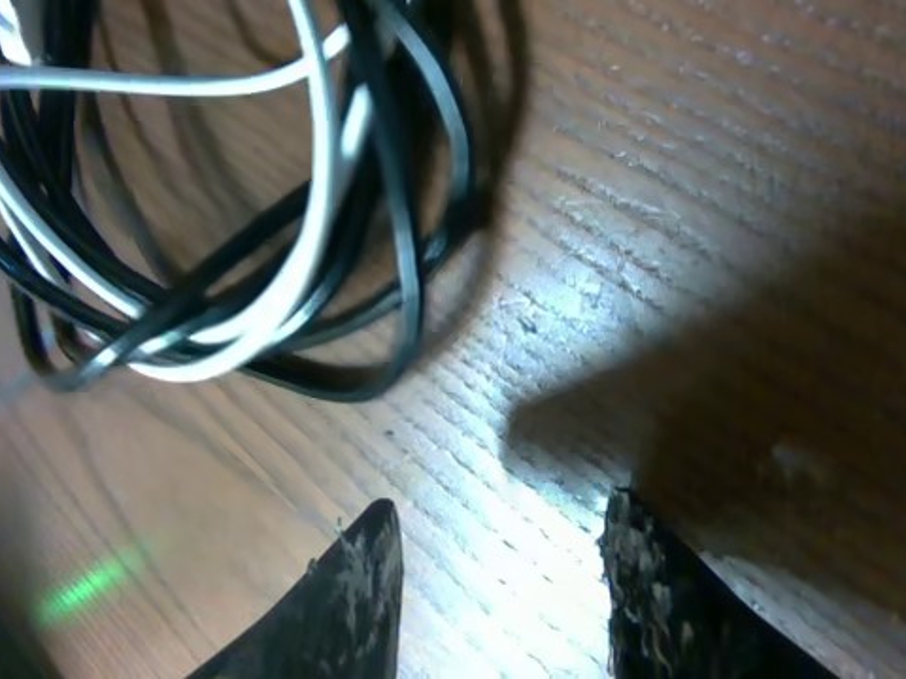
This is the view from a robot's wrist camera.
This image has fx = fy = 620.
Question: In this wrist-cam shot, is the white plug on the left or the right side of the fingers?
Answer: left

Question: Would the white plug remain out ahead of the end effector after it moves 150 millimeters forward? (Y/N)
Answer: N

